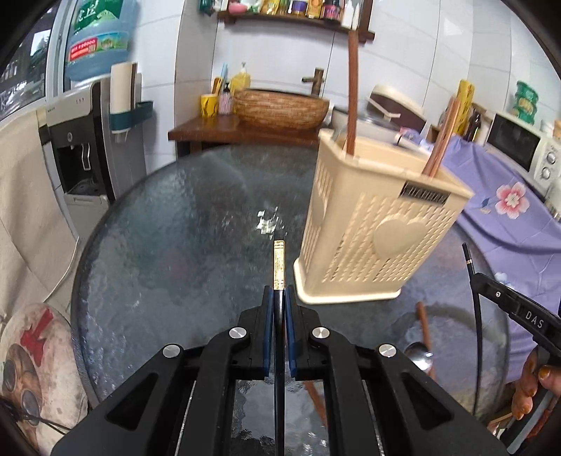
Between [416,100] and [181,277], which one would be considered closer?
[181,277]

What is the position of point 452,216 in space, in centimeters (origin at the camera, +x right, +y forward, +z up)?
(15.7, 14.8, 1.8)

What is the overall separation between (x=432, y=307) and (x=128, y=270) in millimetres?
398

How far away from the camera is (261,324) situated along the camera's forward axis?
86 millimetres

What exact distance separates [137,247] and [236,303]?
0.158 metres

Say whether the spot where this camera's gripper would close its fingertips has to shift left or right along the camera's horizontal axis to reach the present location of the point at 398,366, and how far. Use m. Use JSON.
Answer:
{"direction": "right", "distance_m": 0.040}

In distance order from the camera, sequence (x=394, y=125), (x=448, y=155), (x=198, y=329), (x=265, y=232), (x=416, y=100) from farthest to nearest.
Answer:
1. (x=416, y=100)
2. (x=448, y=155)
3. (x=394, y=125)
4. (x=265, y=232)
5. (x=198, y=329)

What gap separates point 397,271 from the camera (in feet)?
0.652

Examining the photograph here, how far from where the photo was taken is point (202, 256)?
0.249 meters

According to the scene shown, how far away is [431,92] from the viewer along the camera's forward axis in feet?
2.637

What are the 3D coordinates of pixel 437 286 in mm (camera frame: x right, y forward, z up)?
(240, 259, -77)

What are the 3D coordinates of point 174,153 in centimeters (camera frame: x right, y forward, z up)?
(-43.5, 76.5, 34.1)

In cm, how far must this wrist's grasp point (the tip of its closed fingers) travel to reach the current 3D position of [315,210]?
8.1

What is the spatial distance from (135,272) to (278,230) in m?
0.201

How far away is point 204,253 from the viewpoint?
0.832 ft

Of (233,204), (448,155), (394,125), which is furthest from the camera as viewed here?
(448,155)

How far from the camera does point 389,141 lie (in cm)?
66.2

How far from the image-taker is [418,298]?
240 mm

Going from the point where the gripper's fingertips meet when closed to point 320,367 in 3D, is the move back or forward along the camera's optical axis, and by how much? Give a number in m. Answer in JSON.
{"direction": "back", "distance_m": 0.067}

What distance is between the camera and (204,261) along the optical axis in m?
0.246

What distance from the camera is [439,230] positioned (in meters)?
0.159

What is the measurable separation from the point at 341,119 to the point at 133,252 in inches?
29.72

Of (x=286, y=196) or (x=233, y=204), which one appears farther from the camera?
(x=286, y=196)

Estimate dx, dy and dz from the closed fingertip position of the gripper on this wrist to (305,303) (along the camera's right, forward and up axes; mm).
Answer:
(27, 89, -37)

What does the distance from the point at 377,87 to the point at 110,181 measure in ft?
3.935

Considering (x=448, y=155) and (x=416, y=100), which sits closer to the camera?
(x=448, y=155)

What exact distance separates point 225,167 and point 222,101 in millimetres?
648
